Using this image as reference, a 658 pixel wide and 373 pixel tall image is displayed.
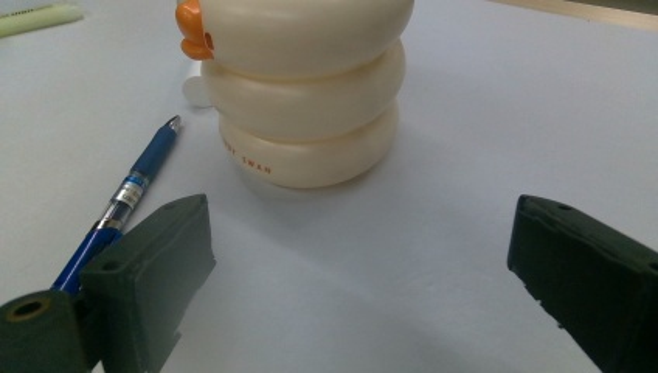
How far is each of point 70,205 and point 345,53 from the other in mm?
169

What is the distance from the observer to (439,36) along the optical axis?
0.965 feet

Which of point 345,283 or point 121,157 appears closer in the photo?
point 345,283

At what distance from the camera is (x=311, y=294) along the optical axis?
0.144m

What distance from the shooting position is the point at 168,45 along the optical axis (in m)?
0.307

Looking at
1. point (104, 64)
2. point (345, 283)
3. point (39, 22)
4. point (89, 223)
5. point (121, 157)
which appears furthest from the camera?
point (39, 22)

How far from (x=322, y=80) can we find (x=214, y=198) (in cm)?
9.0

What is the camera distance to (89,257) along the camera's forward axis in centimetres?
15.0

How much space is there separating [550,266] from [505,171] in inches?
4.71

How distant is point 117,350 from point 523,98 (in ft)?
0.846

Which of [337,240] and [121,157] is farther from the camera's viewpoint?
[121,157]

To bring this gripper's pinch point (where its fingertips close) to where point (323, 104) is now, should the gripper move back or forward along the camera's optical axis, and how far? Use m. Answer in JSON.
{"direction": "forward", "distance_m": 0.028}

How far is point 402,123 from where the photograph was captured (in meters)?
0.218

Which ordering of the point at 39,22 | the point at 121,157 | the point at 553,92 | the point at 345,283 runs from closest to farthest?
the point at 345,283
the point at 121,157
the point at 553,92
the point at 39,22

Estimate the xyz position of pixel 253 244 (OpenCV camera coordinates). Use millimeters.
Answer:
(-36, 28, 162)

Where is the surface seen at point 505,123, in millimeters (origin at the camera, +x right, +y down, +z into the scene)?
(112, -39, 213)

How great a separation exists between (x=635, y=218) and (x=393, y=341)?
135 millimetres

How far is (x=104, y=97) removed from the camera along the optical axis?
25.4cm

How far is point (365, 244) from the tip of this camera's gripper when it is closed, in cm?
5.2

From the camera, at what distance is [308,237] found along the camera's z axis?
0.537 ft

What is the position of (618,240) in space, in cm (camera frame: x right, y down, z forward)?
(5.9, 1.1, 6.8)

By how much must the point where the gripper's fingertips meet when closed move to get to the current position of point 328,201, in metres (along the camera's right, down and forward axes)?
(-0.009, 0.002, 0.065)

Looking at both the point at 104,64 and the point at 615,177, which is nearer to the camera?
the point at 615,177

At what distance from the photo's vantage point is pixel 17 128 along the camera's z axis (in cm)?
23.3

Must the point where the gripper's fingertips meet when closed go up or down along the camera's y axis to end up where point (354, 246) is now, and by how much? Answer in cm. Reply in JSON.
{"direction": "down", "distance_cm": 2.2}

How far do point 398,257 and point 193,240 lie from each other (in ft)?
0.327

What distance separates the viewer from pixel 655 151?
191 mm
